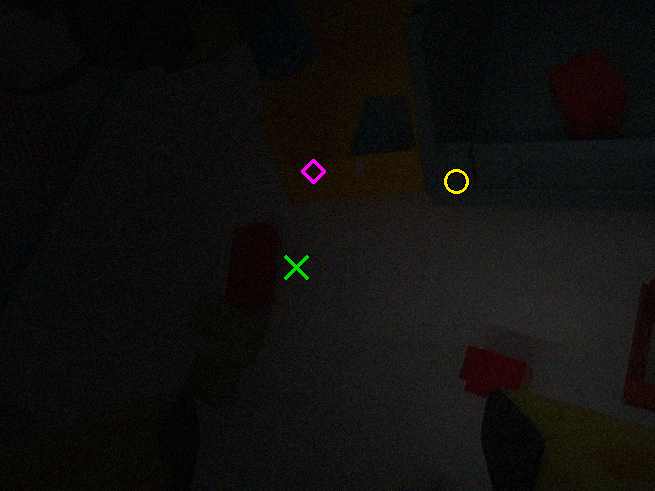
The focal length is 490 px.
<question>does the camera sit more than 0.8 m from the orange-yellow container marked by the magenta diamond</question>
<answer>no</answer>
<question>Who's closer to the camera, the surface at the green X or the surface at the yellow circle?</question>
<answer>That's the surface at the yellow circle.</answer>
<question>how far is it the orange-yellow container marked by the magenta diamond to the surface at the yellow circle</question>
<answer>Estimated: 0.109 m.</answer>
